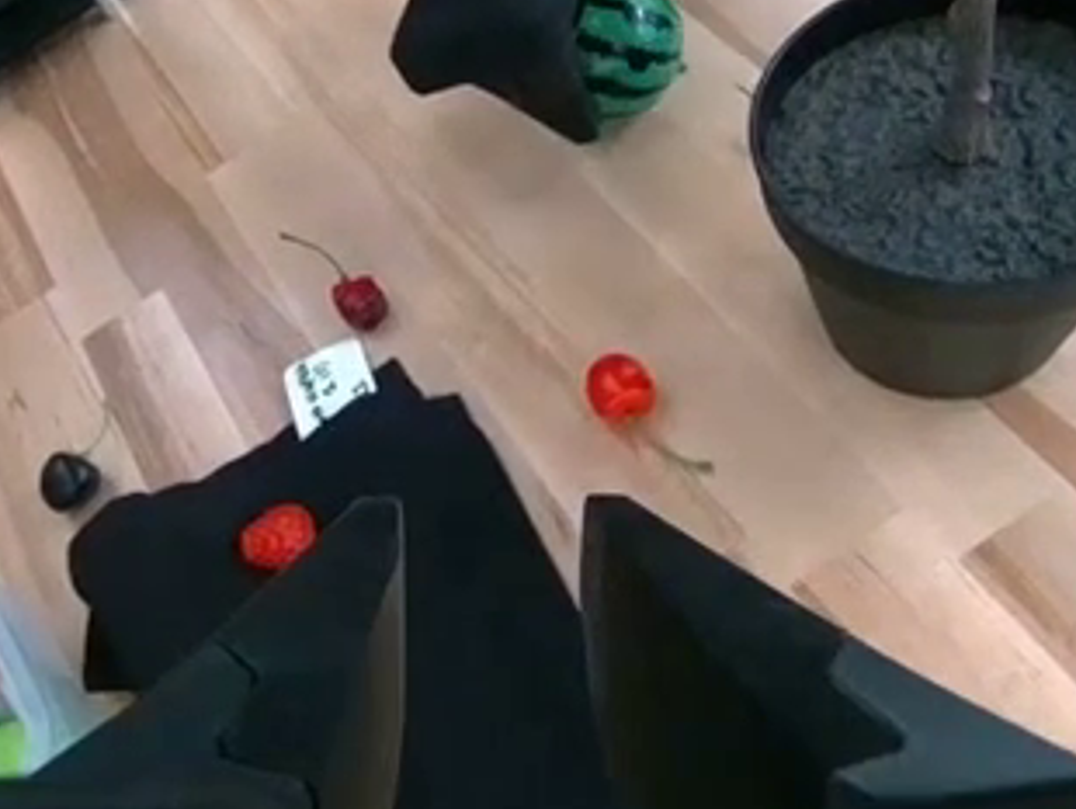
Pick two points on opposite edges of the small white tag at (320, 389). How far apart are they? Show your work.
True size ≈ 3.7 cm
Endpoints: (289, 405), (369, 365)
Size in pixels = sqrt((369 - 289)^2 + (405 - 365)^2) = 89 px
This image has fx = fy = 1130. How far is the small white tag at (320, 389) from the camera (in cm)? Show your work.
Depth = focal length * true size / size in pixels = 1130 * 3.7 / 89 = 47.0 cm
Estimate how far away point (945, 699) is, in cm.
6.6
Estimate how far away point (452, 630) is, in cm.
37.8
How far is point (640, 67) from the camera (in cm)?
45.1
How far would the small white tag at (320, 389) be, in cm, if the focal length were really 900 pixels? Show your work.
Depth = focal length * true size / size in pixels = 900 * 3.7 / 89 = 37.4 cm
